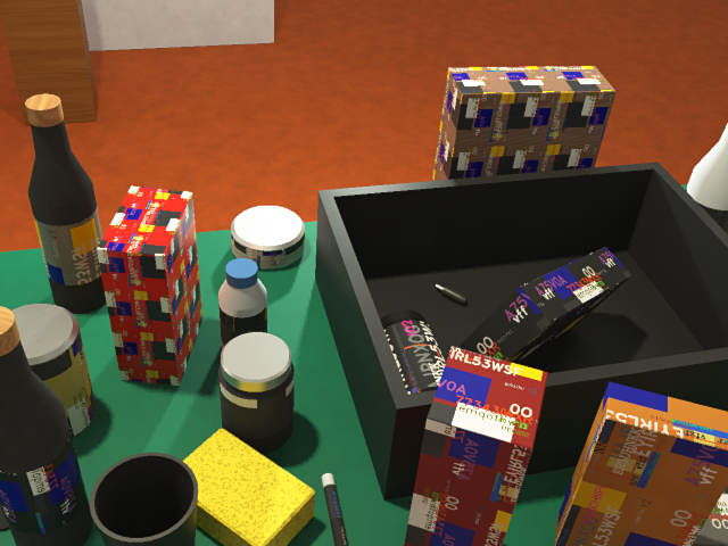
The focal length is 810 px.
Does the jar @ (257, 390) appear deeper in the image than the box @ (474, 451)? Yes
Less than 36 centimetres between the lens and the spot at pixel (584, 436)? No
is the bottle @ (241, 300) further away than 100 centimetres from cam No
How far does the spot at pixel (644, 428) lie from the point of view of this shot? 56 centimetres
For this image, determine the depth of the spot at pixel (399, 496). 70 centimetres
